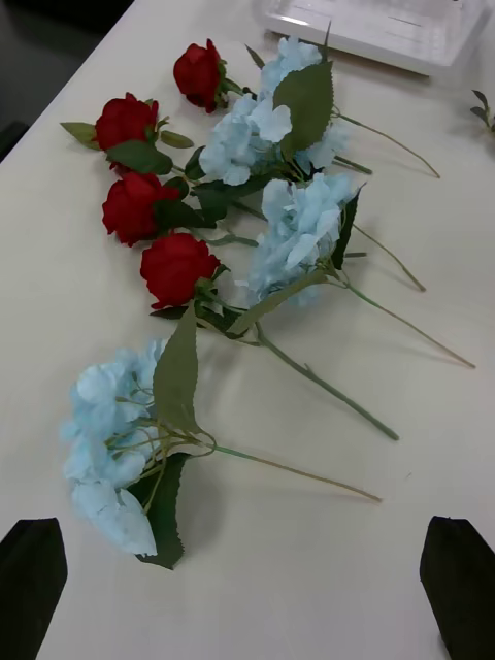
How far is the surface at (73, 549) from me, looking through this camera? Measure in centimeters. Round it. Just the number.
32
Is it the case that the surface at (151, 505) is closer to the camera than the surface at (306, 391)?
yes
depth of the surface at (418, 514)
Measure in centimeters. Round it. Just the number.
37
